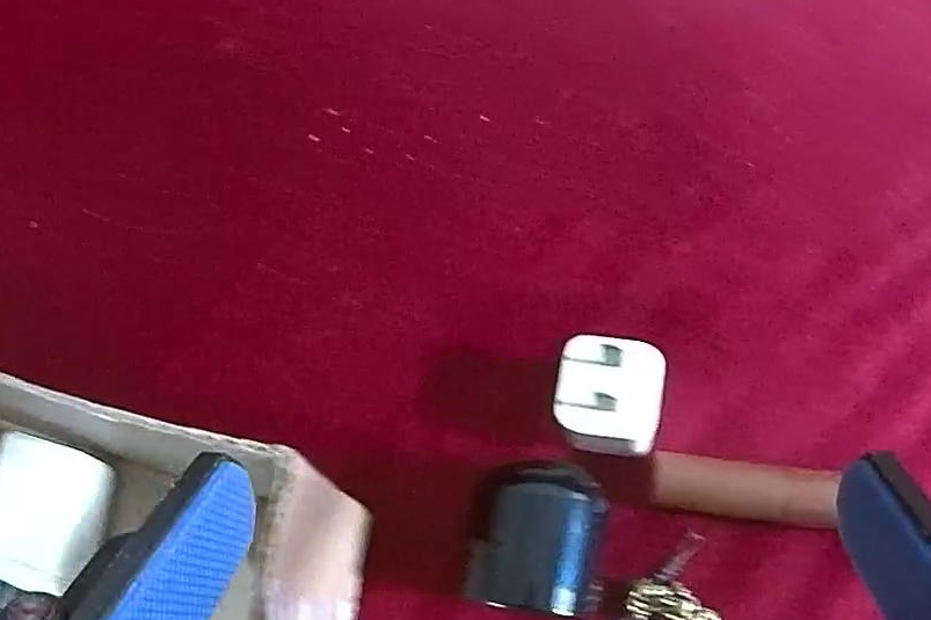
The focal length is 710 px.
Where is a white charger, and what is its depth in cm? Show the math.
Position in the image: (611, 381)
Edges: (555, 389), (662, 401)
Apparent size = sqrt((662 - 555)**2 + (401 - 389)**2) = 108 px
Physical size ~ 2.9 cm
Depth = focal length * physical size / apparent size = 710 * 2.9 / 108 = 19.1 cm
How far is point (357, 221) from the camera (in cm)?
25.0
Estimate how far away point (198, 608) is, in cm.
8.4
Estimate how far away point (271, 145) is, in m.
0.27
